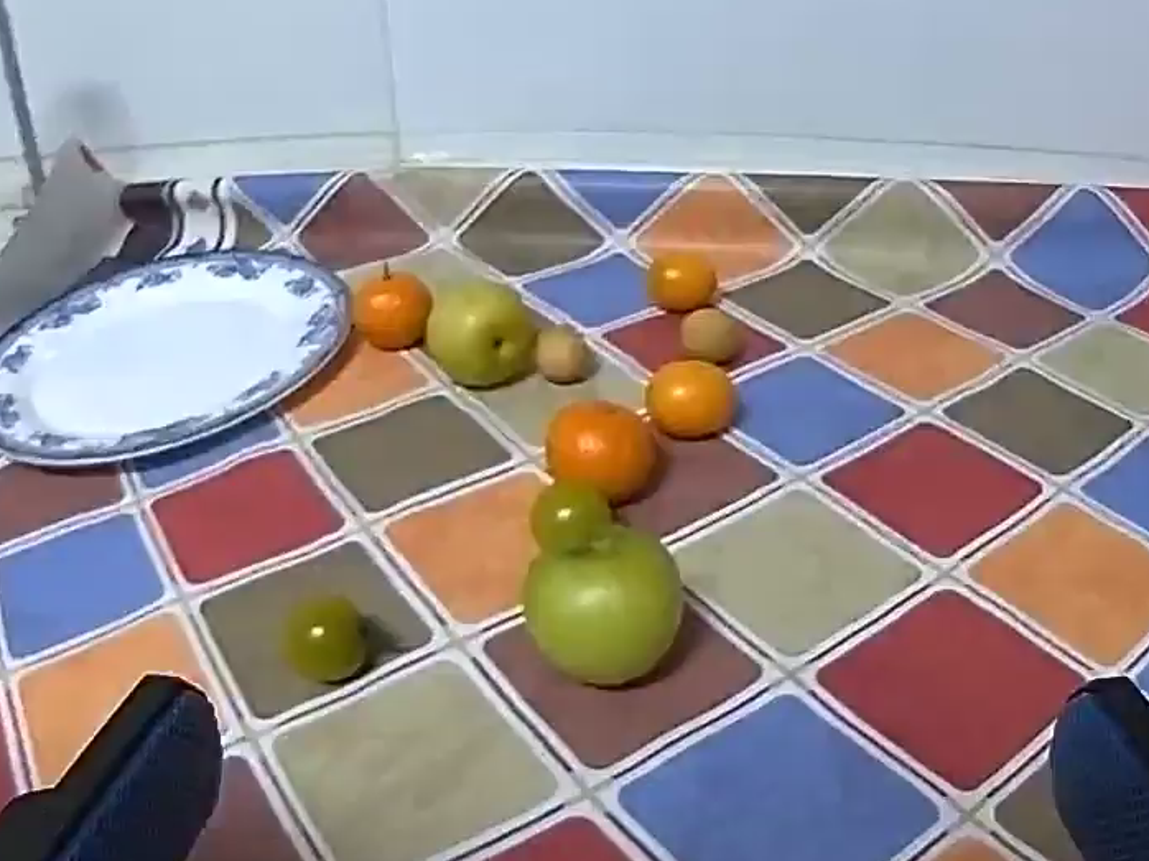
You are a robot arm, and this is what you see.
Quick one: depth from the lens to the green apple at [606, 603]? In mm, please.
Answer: 297 mm
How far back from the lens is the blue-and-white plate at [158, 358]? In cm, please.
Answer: 50.3 cm
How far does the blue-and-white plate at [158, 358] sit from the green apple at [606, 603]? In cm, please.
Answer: 33.1 cm
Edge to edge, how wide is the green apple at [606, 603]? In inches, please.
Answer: 1.9 in
